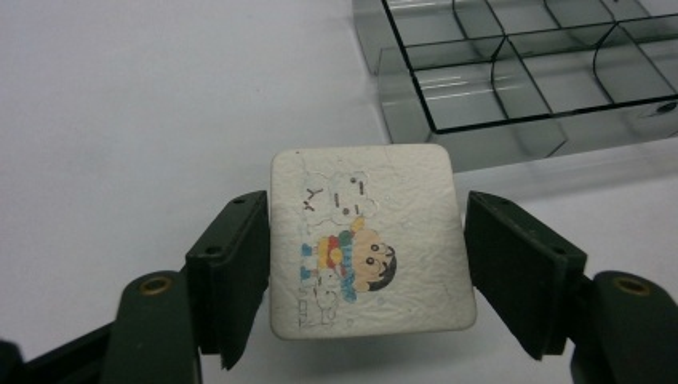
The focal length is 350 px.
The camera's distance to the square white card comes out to 8.6 cm.
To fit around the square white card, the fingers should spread 4.9 cm.
